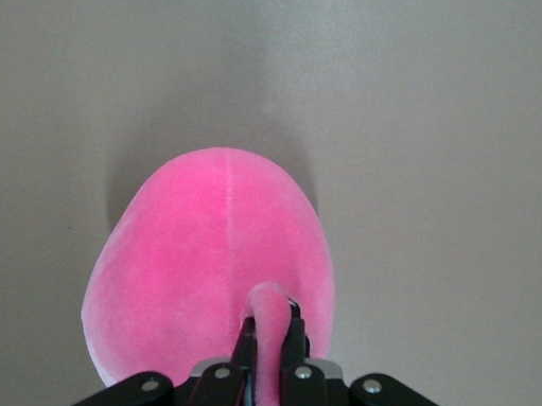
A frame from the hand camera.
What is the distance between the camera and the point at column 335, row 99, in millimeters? 298 mm
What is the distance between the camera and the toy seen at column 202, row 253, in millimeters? 186 mm
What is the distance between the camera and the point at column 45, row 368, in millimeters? 340 mm
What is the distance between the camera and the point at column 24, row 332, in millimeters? 334 mm
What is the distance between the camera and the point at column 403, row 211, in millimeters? 316 mm
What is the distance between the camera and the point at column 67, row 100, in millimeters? 299 mm
